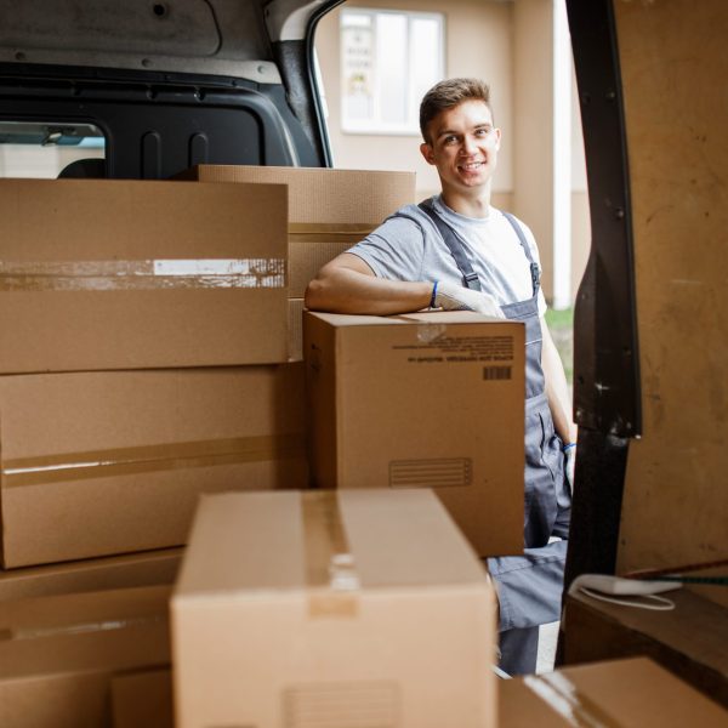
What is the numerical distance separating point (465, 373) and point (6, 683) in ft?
2.74

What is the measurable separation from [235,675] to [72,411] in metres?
0.92

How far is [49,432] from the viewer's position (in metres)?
1.72

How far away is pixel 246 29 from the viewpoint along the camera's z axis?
2670mm

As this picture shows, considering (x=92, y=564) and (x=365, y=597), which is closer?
(x=365, y=597)

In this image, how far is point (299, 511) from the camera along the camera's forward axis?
119 cm

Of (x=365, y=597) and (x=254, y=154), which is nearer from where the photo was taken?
(x=365, y=597)

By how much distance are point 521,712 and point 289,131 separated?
1944mm

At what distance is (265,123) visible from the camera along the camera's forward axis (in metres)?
2.69

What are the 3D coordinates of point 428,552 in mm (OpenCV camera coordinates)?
(70, 204, 1041)

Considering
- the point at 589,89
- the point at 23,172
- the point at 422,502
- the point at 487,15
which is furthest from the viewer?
the point at 487,15

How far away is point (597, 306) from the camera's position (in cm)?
159

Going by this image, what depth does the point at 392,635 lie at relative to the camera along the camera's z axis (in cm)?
94

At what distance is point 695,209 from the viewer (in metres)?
1.44

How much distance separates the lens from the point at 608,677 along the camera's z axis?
1.26m

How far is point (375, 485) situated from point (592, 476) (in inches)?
14.7

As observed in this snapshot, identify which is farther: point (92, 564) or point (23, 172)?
point (23, 172)

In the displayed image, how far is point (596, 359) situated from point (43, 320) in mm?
956

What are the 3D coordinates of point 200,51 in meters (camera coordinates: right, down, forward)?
(-0.44, -0.85, 2.62)

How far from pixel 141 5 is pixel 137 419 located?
51.7 inches

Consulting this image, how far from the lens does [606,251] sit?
1.57 meters

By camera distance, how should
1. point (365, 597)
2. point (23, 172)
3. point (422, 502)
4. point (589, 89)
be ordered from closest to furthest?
point (365, 597), point (422, 502), point (589, 89), point (23, 172)

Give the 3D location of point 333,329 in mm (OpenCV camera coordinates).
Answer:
(-51, -57, 1578)
